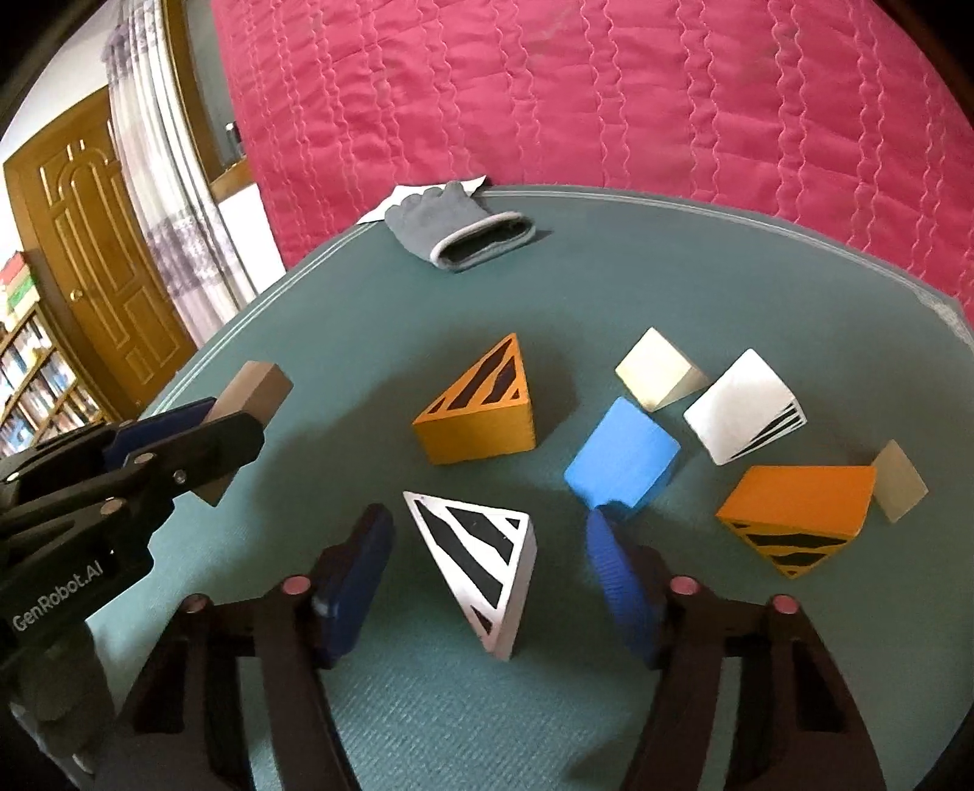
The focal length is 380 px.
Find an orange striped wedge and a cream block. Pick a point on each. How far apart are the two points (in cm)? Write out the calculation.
Orange striped wedge: pixel (481, 408), depth ≈ 13.0 cm
Cream block: pixel (658, 369), depth ≈ 14.8 cm
Offset in the image plane ≈ 7.7 cm
Depth offset = 14.8 - 13.0 = 1.8 cm
Total distance = √(offset in the image plane² + depth offset²) = √(7.7² + 1.8²) = 7.9 cm
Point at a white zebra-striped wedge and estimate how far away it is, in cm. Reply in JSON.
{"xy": [481, 560], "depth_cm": 9.4}
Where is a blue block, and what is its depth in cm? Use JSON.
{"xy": [621, 454], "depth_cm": 11.7}
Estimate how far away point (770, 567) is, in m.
0.095
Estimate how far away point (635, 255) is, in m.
0.239
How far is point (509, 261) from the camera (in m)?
0.259
